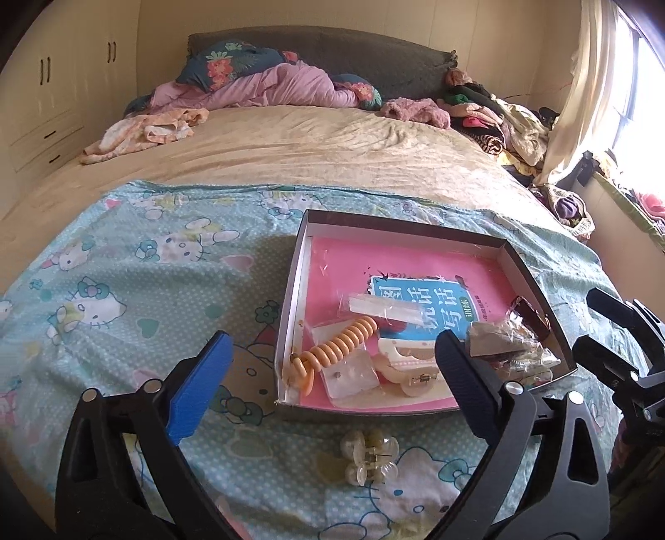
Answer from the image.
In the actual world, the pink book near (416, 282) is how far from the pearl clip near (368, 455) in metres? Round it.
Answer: ~0.19 metres
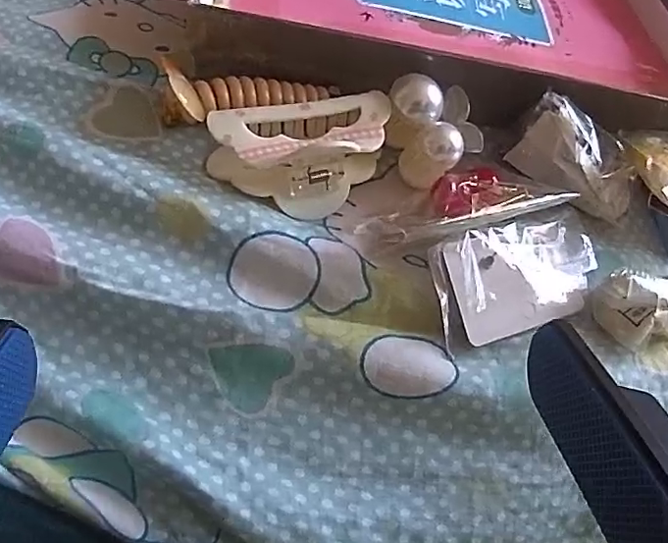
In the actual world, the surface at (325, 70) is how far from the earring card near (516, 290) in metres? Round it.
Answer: ~0.12 metres
